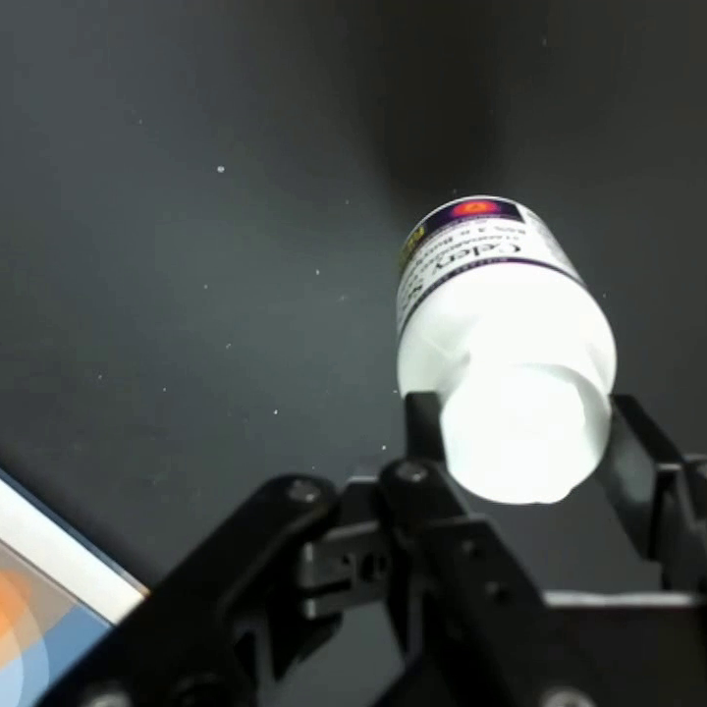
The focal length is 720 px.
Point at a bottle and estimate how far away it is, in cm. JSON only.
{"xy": [506, 337], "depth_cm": 15.7}
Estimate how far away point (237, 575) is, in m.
0.097
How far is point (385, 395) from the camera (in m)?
0.352
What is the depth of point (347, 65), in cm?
29.6
